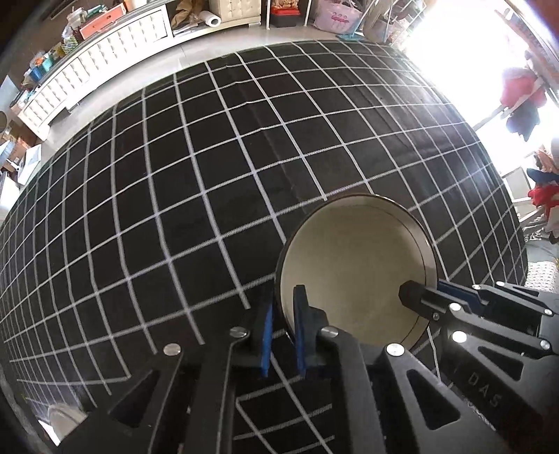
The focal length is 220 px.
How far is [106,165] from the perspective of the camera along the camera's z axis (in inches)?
6.76

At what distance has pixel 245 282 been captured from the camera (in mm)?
158

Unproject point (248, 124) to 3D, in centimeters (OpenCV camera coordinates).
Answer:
(-3.4, -11.0, 19.1)

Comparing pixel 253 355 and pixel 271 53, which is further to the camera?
pixel 271 53

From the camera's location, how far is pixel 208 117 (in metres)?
0.191

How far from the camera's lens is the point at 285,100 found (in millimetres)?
202

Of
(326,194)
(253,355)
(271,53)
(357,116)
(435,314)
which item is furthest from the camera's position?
(271,53)

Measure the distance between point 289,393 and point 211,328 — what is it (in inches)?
3.28

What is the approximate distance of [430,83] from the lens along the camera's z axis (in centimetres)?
25.3

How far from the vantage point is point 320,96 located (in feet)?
0.682

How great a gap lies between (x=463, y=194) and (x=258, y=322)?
279 mm

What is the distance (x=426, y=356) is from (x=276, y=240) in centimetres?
18.9

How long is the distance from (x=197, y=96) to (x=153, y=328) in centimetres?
24.7

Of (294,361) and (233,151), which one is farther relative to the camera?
(233,151)

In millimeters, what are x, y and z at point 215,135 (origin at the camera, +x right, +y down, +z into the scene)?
(-66, -96, 186)

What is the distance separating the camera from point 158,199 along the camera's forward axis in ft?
0.549

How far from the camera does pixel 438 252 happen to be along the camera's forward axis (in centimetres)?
17.5

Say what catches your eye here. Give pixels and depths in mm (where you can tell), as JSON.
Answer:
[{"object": "cream bowl", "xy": [356, 265]}, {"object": "white cabinet", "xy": [104, 52]}, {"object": "black grid tablecloth", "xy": [175, 196], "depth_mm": 169}]
